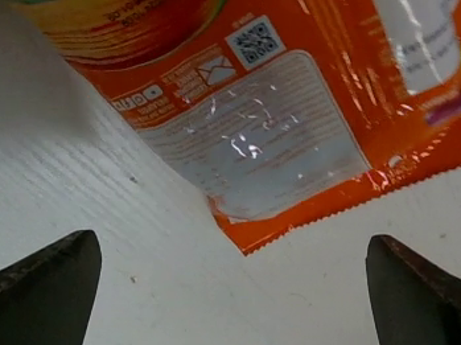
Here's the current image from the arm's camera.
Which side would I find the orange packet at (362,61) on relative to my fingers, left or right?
right
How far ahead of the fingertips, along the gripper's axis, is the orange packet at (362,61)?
3.2 centimetres
